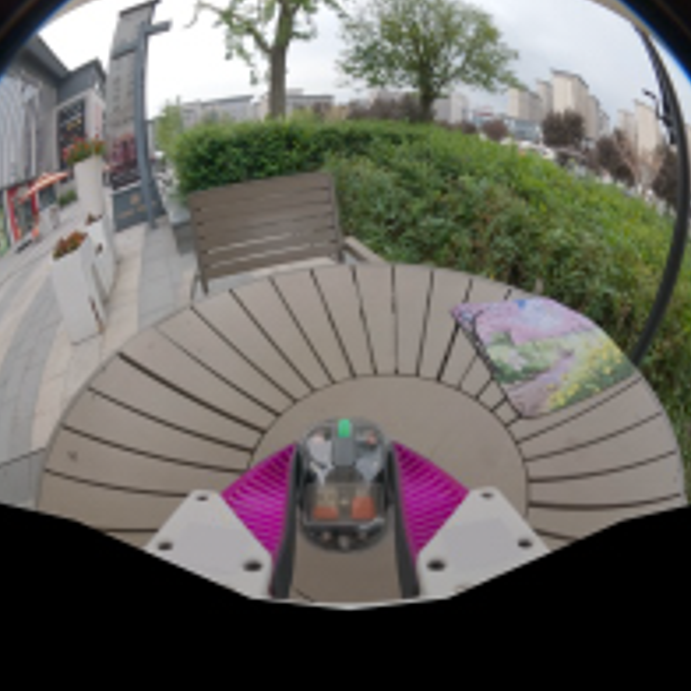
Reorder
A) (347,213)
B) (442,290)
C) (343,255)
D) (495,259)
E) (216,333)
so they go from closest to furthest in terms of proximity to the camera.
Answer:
(216,333) < (442,290) < (343,255) < (495,259) < (347,213)

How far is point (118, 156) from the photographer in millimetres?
3136

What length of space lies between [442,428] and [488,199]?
186.9 centimetres

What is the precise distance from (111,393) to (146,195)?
4.601m

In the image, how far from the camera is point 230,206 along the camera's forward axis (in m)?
0.865

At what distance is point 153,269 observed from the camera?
2515 mm

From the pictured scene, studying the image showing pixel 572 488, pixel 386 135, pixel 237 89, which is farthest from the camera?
pixel 237 89

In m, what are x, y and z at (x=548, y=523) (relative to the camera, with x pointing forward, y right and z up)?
(0.188, 0.175, -0.159)

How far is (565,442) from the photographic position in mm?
251

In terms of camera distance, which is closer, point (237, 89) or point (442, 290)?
point (442, 290)

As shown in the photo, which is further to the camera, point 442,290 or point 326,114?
point 326,114

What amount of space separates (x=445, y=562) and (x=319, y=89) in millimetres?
5745

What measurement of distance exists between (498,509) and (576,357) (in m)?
0.382

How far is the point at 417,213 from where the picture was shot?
2.148 m

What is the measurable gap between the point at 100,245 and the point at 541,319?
326.4cm

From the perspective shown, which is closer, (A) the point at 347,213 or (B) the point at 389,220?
(B) the point at 389,220

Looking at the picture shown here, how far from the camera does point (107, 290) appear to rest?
2.114 meters

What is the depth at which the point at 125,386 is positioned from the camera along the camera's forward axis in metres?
0.325

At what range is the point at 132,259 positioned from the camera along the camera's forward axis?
2.808 metres

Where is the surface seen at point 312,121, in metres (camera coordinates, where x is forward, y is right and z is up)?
(2.904, -0.405, 2.613)

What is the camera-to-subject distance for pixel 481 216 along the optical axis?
170.7 cm

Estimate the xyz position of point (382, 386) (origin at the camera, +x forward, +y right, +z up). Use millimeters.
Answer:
(332, 40, -44)

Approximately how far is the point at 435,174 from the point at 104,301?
2.967m
